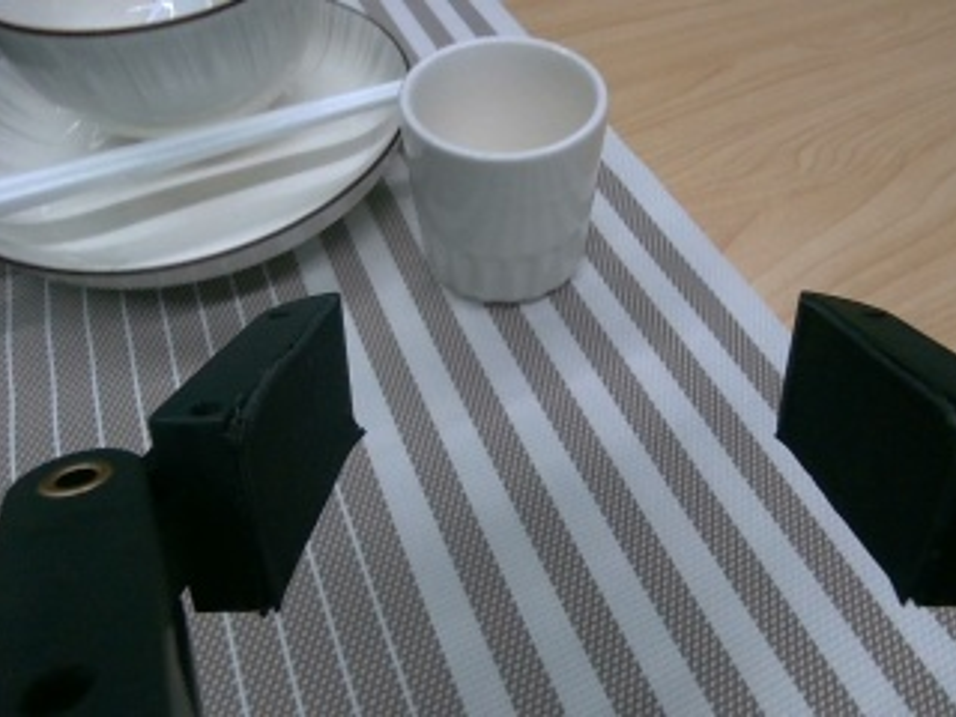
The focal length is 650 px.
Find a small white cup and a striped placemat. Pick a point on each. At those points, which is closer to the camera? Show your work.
Small white cup: at (503, 97), depth ≈ 22.9 cm
Striped placemat: at (584, 557), depth ≈ 18.6 cm
Comparison: 18.6 < 22.9
Answer: striped placemat
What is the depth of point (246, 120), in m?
0.239
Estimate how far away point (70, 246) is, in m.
0.241
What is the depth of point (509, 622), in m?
0.176
